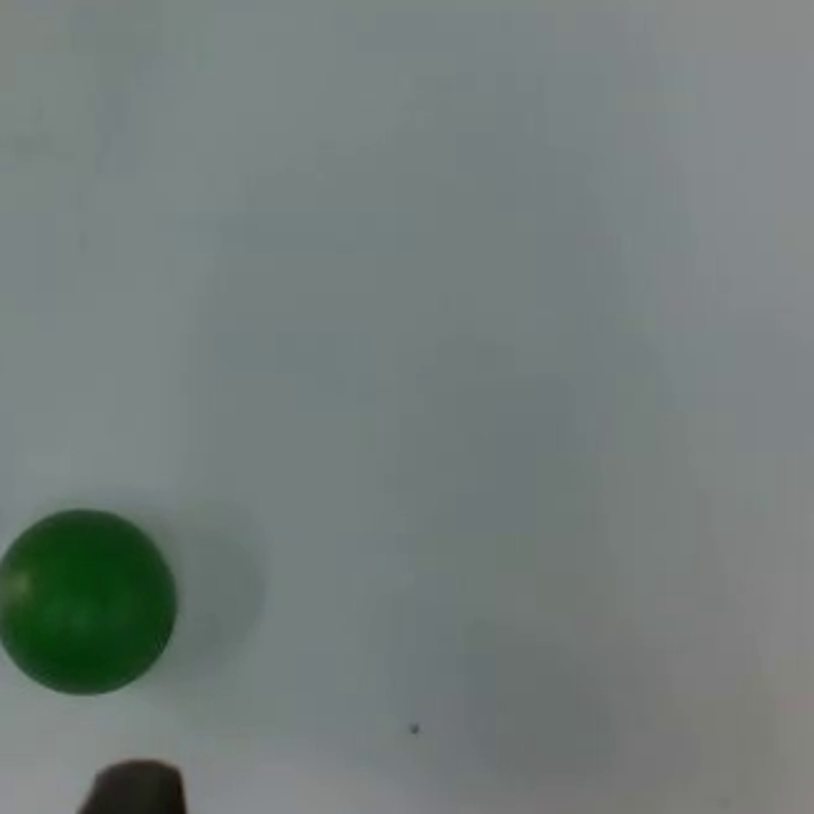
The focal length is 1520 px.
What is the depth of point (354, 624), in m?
0.38
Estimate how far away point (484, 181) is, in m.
0.41
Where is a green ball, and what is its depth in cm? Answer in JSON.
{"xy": [81, 602], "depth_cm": 34.7}
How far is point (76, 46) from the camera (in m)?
0.44
